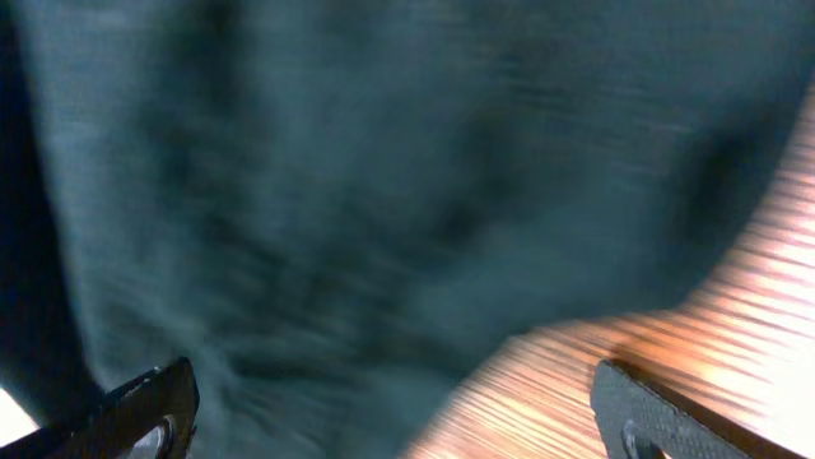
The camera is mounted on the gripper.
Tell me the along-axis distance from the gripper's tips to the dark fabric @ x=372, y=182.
0.033m

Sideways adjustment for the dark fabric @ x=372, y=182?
left: 0.008m

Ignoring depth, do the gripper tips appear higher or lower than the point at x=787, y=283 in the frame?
lower

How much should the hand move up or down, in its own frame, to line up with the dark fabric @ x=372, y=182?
up: 0.036m

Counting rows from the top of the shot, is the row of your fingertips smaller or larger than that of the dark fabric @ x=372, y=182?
larger

